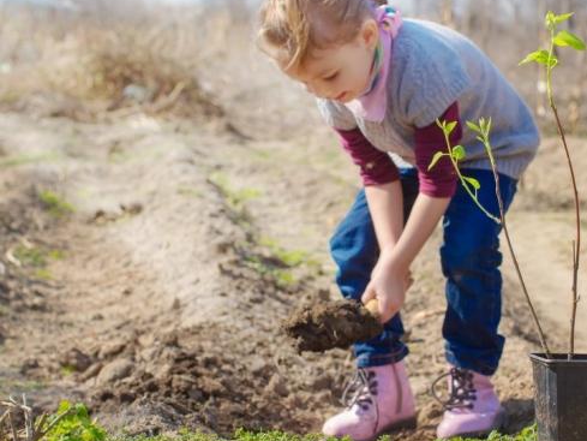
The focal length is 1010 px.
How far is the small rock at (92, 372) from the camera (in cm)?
386.5
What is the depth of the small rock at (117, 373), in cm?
368.2
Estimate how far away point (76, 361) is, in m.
4.031
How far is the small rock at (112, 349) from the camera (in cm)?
409.0
